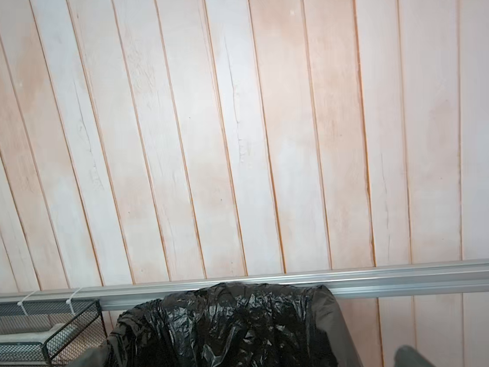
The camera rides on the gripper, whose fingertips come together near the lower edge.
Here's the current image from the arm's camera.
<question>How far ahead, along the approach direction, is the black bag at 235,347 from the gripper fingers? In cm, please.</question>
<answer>21.6 cm</answer>
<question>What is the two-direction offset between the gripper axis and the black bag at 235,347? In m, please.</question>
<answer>0.012 m left / 0.275 m down</answer>
